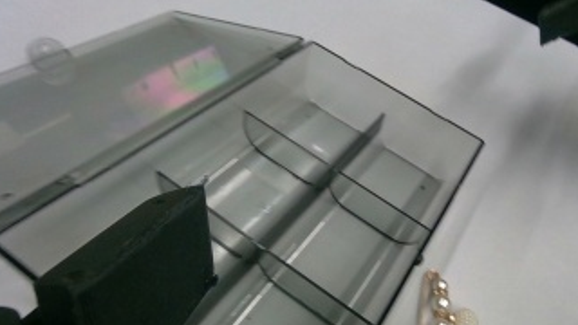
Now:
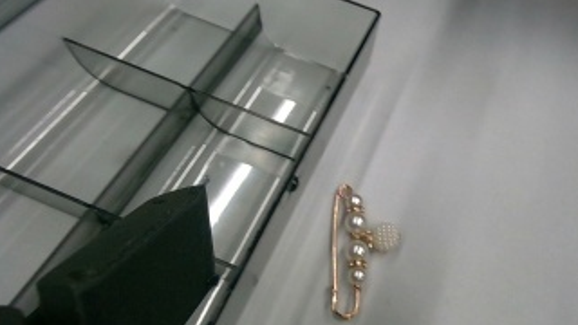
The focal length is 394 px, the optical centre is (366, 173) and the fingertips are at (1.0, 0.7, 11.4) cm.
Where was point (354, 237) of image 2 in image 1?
[440, 315]
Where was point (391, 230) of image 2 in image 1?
[471, 315]
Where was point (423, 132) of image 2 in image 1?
[495, 239]
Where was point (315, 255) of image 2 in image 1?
[405, 323]
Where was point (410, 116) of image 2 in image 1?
[485, 224]
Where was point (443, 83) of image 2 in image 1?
[509, 202]
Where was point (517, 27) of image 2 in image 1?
[566, 168]
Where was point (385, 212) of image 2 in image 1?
[465, 300]
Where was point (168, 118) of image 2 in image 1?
[303, 186]
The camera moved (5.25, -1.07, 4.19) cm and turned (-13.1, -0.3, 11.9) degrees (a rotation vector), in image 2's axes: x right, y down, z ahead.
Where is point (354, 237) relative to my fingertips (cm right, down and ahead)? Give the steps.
Same point in image 1: (440, 315)
Lens distortion: small
With the camera's turn undone = (440, 315) rotated by (13.1, 0.3, -11.9) degrees = (456, 203)
Disparity in x = 456 − 354 = 102 px
Pixels from centre = 456 − 366 = 90 px
Depth = (focal length × move right − pixels from centre × move ahead) ÷ disparity = (394 × 5.25 − 90 × 4.19) ÷ 102 = (2068.5 − 377.1) ÷ 102 = 1691.4 ÷ 102 = 16.6 cm
Right of the camera = (x − centre x) × depth ÷ focal length = (354 − 366) × 16.6 ÷ 394 = -0.5 cm
Down from the camera = (y − centre y) × depth ÷ focal length = (237 − 173) × 16.6 ÷ 394 = 2.7 cm
Offset = (right, down, depth) − fingertips = (-0.5, 2.7, 16.6) − (1.0, 0.7, 11.4) = (-1.5, 2.0, 5.2) cm
Would the fingertips close on that exact spot? no
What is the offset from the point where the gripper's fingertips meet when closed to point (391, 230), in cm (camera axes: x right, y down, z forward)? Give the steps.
Same point in image 1: (471, 315)
Lens distortion: small
With the camera's turn undone = (471, 315) rotated by (13.1, 0.3, -11.9) degrees = (485, 197)
Disparity in x = 485 − 391 = 94 px
Pixels from centre = 485 − 366 = 119 px
Depth = (focal length × move right − pixels from centre × move ahead) ÷ disparity = (394 × 5.25 − 119 × 4.19) ÷ 94 = (2068.5 − 498.61) ÷ 94 = 1569.89 ÷ 94 = 16.7 cm
Right of the camera = (x − centre x) × depth ÷ focal length = (391 − 366) × 16.7 ÷ 394 = 1.1 cm
Down from the camera = (y − centre y) × depth ÷ focal length = (230 − 173) × 16.7 ÷ 394 = 2.4 cm
Offset = (right, down, depth) − fingertips = (1.1, 2.4, 16.7) − (1.0, 0.7, 11.4) = (0.1, 1.7, 5.3) cm
Would the fingertips close on that exact spot? no
